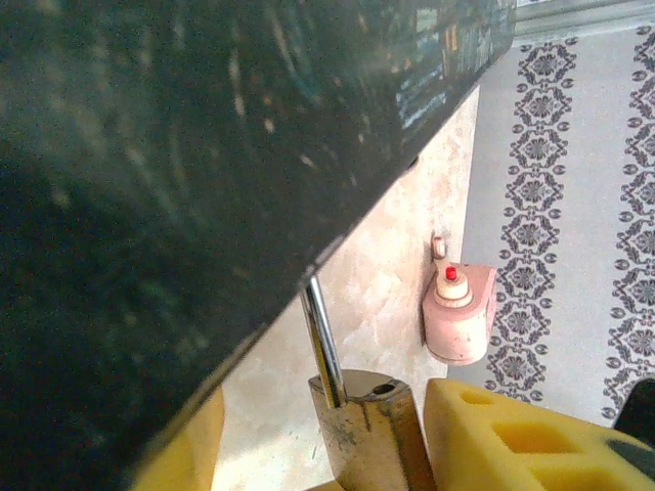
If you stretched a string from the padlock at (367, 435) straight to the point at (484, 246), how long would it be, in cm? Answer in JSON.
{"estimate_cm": 53.1}
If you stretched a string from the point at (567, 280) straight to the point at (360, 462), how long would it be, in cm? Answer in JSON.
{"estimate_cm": 52.3}
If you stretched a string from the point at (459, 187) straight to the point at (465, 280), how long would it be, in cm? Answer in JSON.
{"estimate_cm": 15.9}
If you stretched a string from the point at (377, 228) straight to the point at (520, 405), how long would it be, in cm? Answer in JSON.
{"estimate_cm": 20.0}
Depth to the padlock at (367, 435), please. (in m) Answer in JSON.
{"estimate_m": 0.087}
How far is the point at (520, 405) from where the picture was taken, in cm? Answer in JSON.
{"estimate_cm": 7.5}
